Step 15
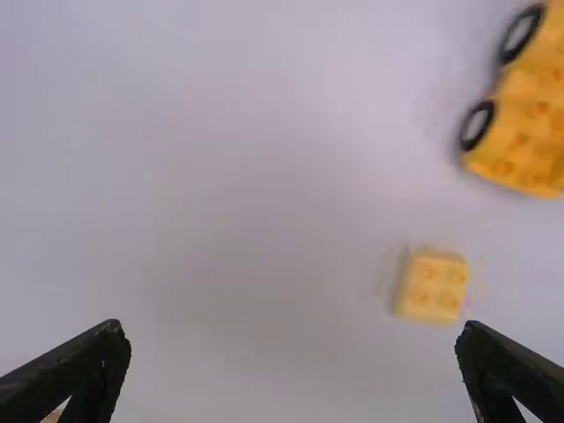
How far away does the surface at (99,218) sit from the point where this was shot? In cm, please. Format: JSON {"value_cm": 22.9}
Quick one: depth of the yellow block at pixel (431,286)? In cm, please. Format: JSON {"value_cm": 20.2}
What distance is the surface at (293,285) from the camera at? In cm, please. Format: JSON {"value_cm": 22.9}
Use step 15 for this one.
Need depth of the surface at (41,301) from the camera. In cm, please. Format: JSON {"value_cm": 24.7}
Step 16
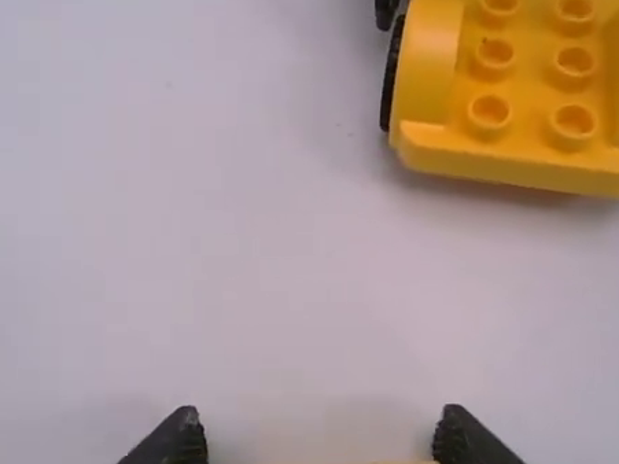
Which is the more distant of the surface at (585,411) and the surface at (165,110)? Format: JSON {"value": "surface at (165,110)"}
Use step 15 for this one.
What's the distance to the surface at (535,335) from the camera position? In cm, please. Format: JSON {"value_cm": 22.4}
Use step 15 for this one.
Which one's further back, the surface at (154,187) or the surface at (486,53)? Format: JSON {"value": "surface at (154,187)"}
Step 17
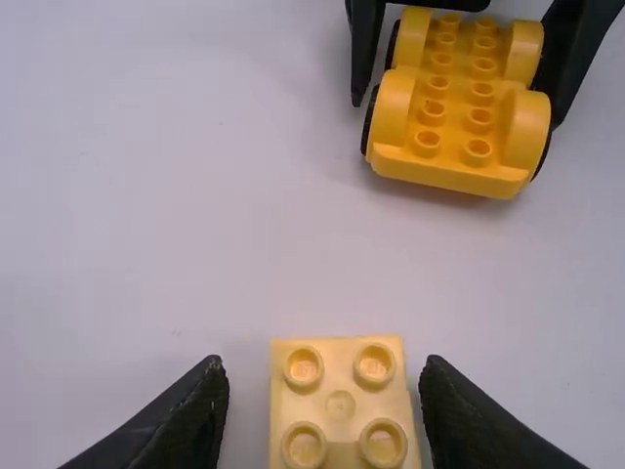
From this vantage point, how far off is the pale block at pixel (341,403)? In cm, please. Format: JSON {"value_cm": 8.3}
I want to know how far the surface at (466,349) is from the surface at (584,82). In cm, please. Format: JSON {"value_cm": 15.4}
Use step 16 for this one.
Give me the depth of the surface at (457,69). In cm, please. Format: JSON {"value_cm": 11.2}
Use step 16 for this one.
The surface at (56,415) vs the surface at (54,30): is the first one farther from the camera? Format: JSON {"value": false}
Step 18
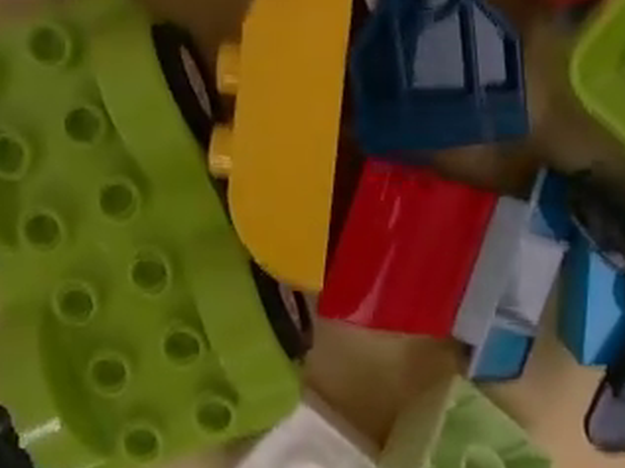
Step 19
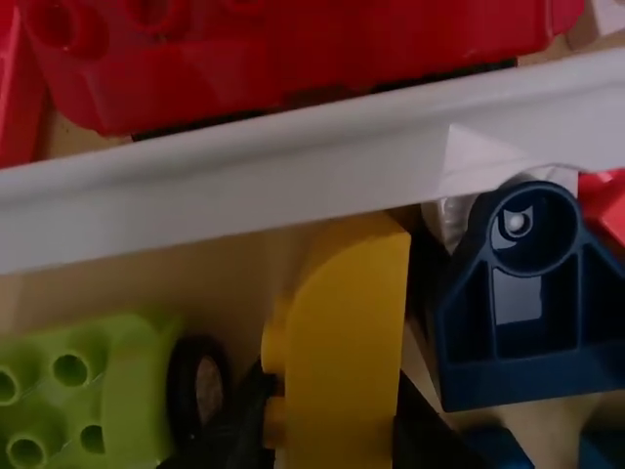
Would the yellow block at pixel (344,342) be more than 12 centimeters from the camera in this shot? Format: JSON {"value": false}
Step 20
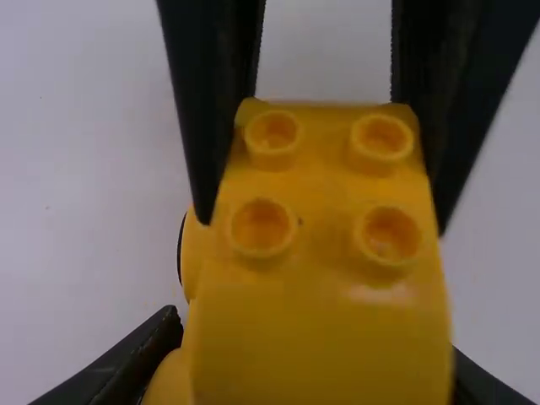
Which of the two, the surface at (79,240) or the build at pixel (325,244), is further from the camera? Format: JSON {"value": "surface at (79,240)"}
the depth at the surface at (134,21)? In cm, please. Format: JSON {"value_cm": 18.9}
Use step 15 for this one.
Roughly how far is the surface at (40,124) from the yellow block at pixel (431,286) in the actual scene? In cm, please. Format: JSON {"value_cm": 26.4}
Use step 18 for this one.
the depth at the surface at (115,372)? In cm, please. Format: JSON {"value_cm": 16.8}
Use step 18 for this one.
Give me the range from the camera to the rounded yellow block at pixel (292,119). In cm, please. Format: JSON {"value_cm": 14.5}
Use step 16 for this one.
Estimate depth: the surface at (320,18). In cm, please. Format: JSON {"value_cm": 15.7}
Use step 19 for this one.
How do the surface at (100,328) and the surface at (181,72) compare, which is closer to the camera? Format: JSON {"value": "surface at (181,72)"}
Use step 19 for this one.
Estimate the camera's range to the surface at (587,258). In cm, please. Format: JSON {"value_cm": 6.0}
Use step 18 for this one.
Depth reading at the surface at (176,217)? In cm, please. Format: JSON {"value_cm": 16.0}
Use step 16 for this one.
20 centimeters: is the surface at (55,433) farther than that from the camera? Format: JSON {"value": false}
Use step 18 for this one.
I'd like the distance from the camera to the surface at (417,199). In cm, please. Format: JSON {"value_cm": 15.1}
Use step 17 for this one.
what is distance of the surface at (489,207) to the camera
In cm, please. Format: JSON {"value_cm": 14.1}
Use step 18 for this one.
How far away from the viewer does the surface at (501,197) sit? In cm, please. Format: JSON {"value_cm": 16.2}
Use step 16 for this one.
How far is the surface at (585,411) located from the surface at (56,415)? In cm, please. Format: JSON {"value_cm": 10.6}
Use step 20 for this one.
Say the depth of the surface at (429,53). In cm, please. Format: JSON {"value_cm": 5.9}
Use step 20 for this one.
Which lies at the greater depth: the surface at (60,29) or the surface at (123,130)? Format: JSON {"value": "surface at (60,29)"}
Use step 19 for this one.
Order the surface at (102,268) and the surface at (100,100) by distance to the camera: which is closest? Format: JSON {"value": "surface at (100,100)"}
